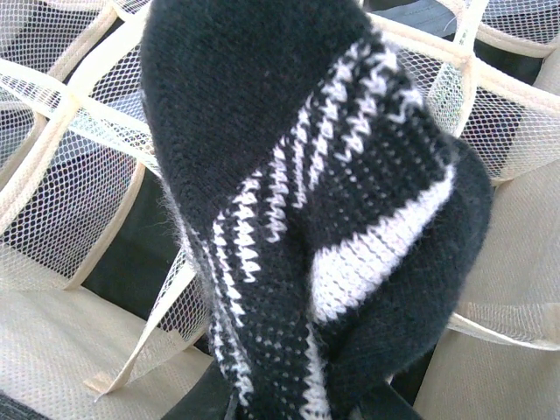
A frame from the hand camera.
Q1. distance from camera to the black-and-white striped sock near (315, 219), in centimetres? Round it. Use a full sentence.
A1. The camera sees the black-and-white striped sock near (315, 219) at a depth of 6 centimetres.

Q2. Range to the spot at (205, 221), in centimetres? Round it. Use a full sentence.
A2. From the viewpoint of this photo, the spot at (205, 221) is 6 centimetres away.

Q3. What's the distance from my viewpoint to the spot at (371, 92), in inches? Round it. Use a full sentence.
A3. The spot at (371, 92) is at a depth of 2 inches.

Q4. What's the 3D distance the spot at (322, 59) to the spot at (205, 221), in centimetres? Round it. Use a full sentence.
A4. The spot at (322, 59) and the spot at (205, 221) sit about 3 centimetres from each other.

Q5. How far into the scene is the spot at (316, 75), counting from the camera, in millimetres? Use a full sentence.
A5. The spot at (316, 75) lies at roughly 54 millimetres from the camera.

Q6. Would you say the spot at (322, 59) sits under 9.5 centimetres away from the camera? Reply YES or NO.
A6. YES

